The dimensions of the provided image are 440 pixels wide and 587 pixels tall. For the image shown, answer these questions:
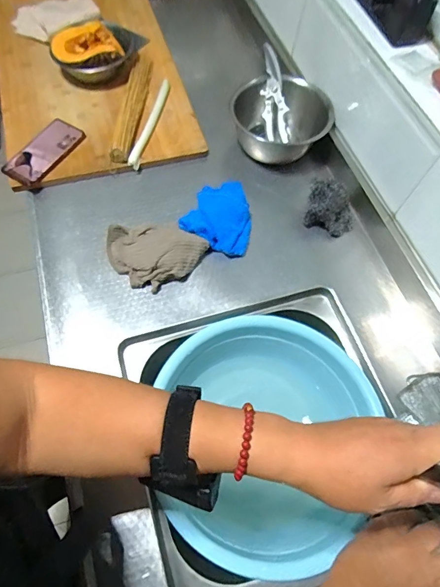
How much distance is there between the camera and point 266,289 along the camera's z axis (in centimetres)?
67.2

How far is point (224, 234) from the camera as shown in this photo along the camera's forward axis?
2.231ft

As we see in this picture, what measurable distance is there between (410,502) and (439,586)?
0.619 feet

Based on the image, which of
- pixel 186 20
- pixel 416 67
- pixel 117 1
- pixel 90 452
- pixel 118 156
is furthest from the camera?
pixel 186 20

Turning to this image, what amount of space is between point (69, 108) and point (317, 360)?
2.268 ft

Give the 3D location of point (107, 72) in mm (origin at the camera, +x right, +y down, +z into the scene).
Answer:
(-239, -471, 814)

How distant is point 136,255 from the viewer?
0.654 metres

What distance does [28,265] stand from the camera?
147.5 cm

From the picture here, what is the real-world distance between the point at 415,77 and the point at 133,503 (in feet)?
2.363

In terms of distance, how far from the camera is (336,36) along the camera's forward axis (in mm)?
777

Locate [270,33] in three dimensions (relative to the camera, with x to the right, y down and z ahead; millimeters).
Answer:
(116, -604, 910)

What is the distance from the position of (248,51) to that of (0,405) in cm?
103.4

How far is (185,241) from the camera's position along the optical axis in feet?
2.136

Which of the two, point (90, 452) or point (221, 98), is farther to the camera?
point (221, 98)

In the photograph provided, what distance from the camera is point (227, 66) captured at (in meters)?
1.020

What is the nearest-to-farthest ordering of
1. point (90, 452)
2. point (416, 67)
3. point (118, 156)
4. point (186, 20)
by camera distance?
point (90, 452), point (416, 67), point (118, 156), point (186, 20)

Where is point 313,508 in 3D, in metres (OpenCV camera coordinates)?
(0.140, 0.324, 0.616)

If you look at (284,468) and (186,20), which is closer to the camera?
(284,468)

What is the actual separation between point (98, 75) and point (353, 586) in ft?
3.072

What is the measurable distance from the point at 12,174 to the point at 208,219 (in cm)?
37.3

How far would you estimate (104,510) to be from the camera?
0.503 metres

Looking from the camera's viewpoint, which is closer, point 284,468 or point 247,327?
point 284,468

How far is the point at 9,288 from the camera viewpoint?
58.62 inches
